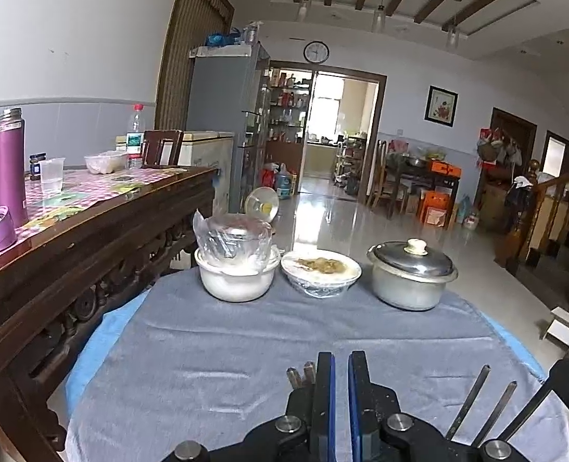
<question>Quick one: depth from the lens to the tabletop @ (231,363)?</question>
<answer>Roughly 0.47 m from the viewpoint.</answer>
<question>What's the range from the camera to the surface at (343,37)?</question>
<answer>4.18 m from the camera.</answer>
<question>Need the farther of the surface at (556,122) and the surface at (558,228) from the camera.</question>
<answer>That would be the surface at (556,122).</answer>
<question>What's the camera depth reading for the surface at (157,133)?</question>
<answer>Around 1.49 m.</answer>
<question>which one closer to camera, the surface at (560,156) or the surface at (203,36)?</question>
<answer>The surface at (203,36), by the look of it.</answer>
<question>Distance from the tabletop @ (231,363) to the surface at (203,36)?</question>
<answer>Somewhere around 3.53 m.</answer>
